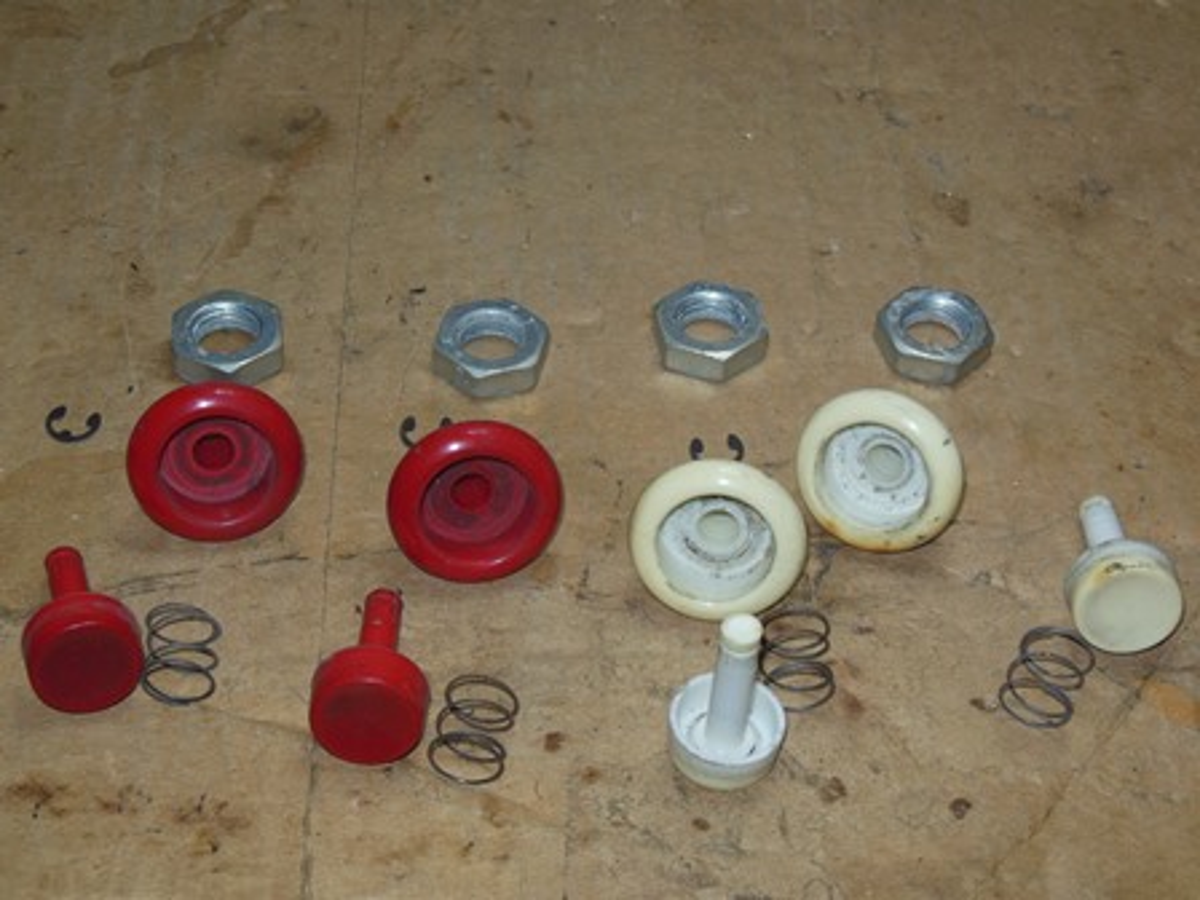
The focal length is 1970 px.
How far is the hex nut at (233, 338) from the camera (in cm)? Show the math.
Edges: (169, 338), (283, 338)
True size ≈ 2.6 cm
Apparent size = 283 - 169 = 114 px
Distance = focal length × true size / apparent size = 1970 × 2.6 / 114 = 44.9 cm
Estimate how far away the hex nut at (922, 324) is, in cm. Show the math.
Edges: (874, 336), (994, 336)
True size ≈ 2.7 cm
Apparent size = 994 - 874 = 120 px
Distance = focal length × true size / apparent size = 1970 × 2.7 / 120 = 44.3 cm
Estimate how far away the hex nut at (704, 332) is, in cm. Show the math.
Edges: (654, 332), (769, 332)
True size ≈ 2.6 cm
Apparent size = 769 - 654 = 115 px
Distance = focal length × true size / apparent size = 1970 × 2.6 / 115 = 44.5 cm
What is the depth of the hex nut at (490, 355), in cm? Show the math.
Edges: (432, 349), (548, 349)
True size ≈ 2.6 cm
Apparent size = 548 - 432 = 116 px
Distance = focal length × true size / apparent size = 1970 × 2.6 / 116 = 44.2 cm
